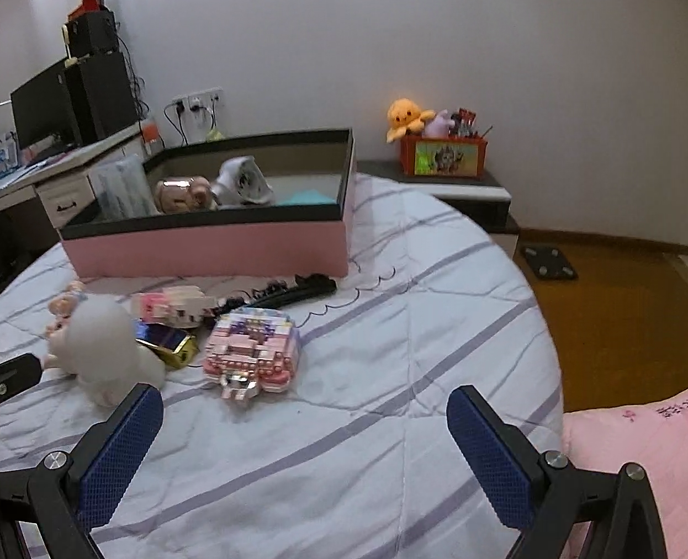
Range to the striped sheet at pixel (365, 466)? (in centimeters) Leave out the unit.

13.3

Work out how far the copper jar at pixel (183, 193) is from the camera's viewpoint. (in centimeters) Leave out the unit.

29.8

Estimate depth: the spot at (389, 183). (in centimeters) Leave out the unit.

38.1

is the pink brick model at pixel (254, 350) behind the black hair clip at pixel (298, 287) depth-wise
(yes/no)

No

Is the spot at (179, 251) nearer to the camera than the red toy bin at pixel (442, 157), or the other way round?

spot at (179, 251)

Depth reading at the scale at pixel (547, 262)? (in centimeters) Leave out the unit.

139.7

how about the spot at (391, 469), is it farther than 20 cm from the camera
(yes/no)

No

Say the depth of the gold-edged case at pixel (169, 345). (in centimeters) Leave out the unit.

18.1

